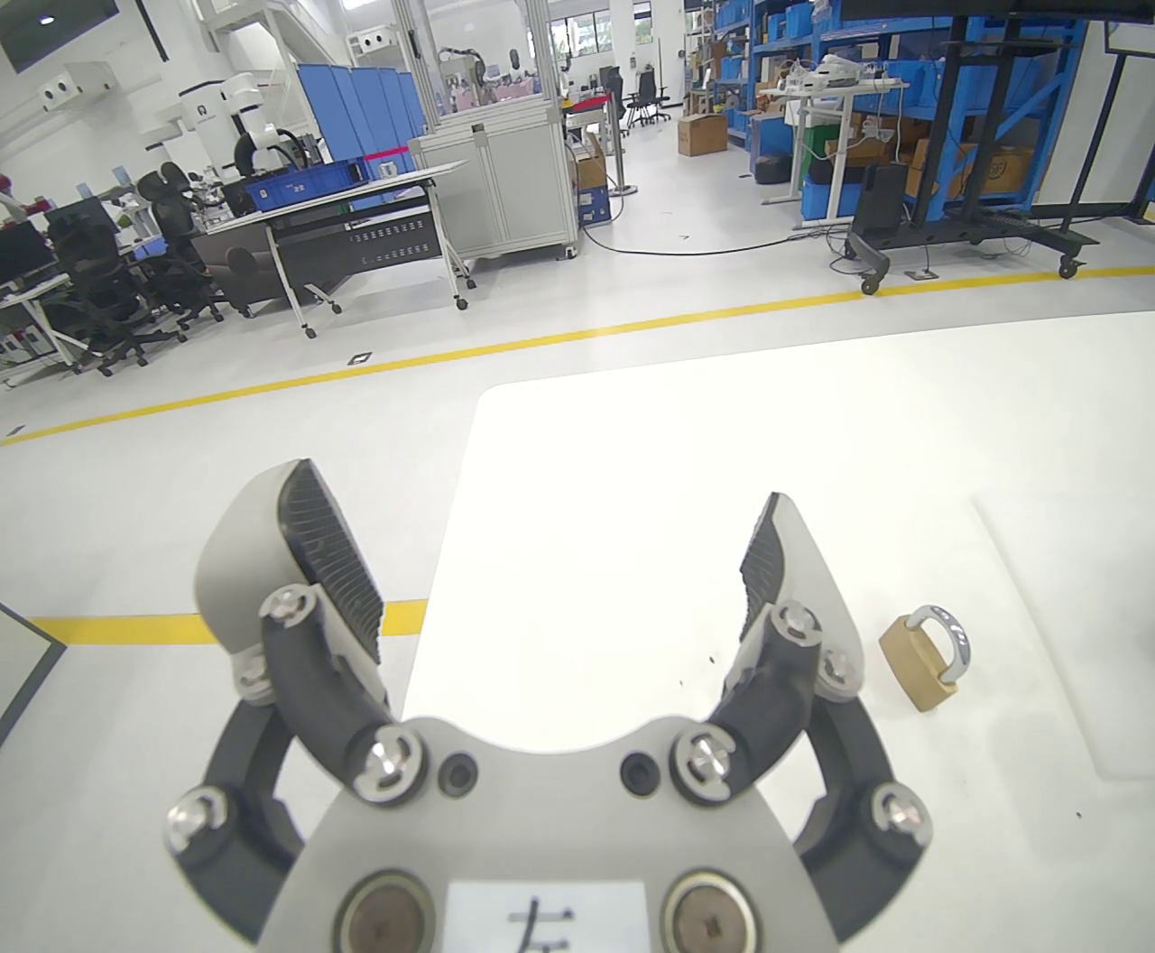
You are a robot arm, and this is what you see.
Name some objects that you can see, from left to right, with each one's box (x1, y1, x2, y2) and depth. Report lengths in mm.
- black office chair: [137, 162, 226, 330], 3085 mm
- blue plastic bin: [245, 159, 370, 211], 2067 mm
- white desk: [404, 313, 1155, 953], 324 mm
- cardboard box: [576, 134, 607, 190], 3298 mm
- blue plastic bin: [578, 186, 611, 226], 3447 mm
- black office chair: [626, 68, 670, 130], 5741 mm
- cardboard box: [678, 114, 728, 156], 4788 mm
- white desk: [762, 78, 908, 227], 2543 mm
- blue plastic bin: [785, 3, 813, 39], 2965 mm
- blue plastic bin: [801, 175, 862, 221], 2576 mm
- black rolling stand: [845, 16, 1098, 294], 1901 mm
- brass padlock: [879, 605, 971, 712], 230 mm
- cardboard box: [906, 139, 1033, 199], 2043 mm

